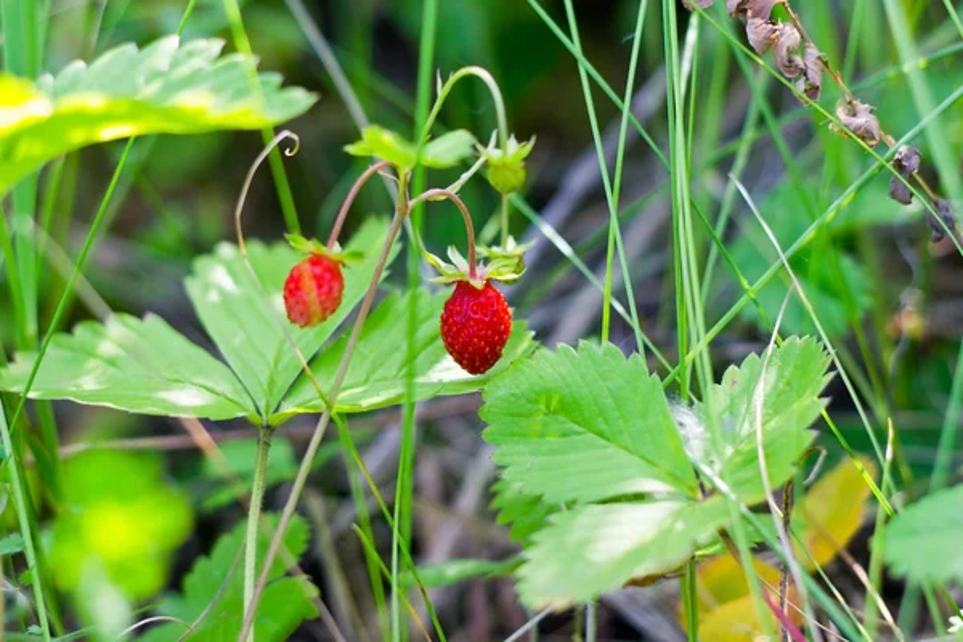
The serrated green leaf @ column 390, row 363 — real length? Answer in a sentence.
The span of the serrated green leaf @ column 390, row 363 along its longest direction is 1.7 in.

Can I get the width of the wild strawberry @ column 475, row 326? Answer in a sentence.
The span of the wild strawberry @ column 475, row 326 from edge to edge is 0.4 in.

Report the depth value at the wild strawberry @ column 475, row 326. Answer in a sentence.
In camera coordinates, the wild strawberry @ column 475, row 326 has a depth of 8.9 in.

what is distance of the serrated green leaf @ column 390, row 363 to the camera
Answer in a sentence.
Looking through the camera, the serrated green leaf @ column 390, row 363 is about 9.7 in away.

